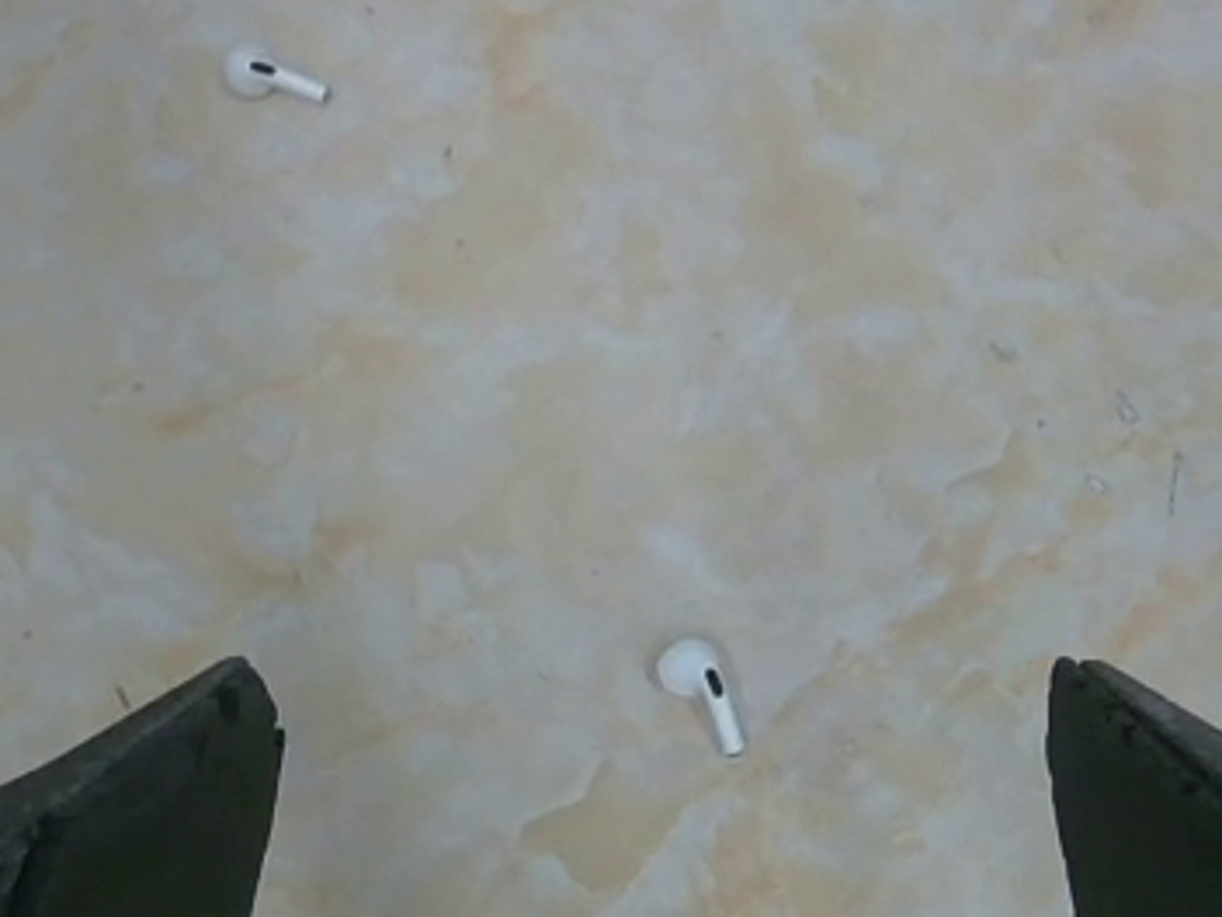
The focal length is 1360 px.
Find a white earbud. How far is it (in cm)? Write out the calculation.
Location: (689, 668)
Endpoints: (668, 647), (737, 720)
Span in the image = sqrt((737 - 668)^2 + (720 - 647)^2) = 100 px
Actual span: about 2.7 cm
Distance from the camera = focal length * actual span / span in the image = 1360 * 2.7 / 100 = 36.7 cm
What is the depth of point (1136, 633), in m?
0.36
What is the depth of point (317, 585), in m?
0.37
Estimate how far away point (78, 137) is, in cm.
42.2
